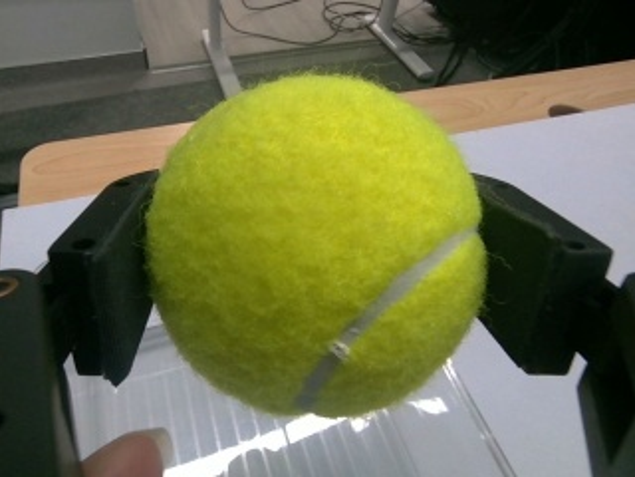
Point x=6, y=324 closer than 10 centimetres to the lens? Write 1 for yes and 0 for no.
1
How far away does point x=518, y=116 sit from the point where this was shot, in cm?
About 48.3 centimetres
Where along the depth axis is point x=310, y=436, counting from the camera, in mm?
About 219 millimetres
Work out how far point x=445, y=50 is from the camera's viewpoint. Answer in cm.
About 199.0 centimetres
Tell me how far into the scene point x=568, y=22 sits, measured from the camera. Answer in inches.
About 54.2 inches
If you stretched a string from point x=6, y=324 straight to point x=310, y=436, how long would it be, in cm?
About 18.6 centimetres
